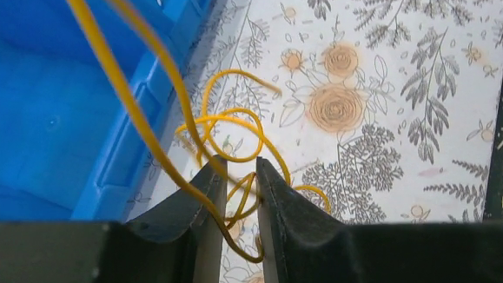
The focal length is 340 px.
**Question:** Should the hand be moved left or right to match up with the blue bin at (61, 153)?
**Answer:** left

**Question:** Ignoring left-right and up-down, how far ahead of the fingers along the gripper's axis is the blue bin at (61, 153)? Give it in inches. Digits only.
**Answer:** 3.3

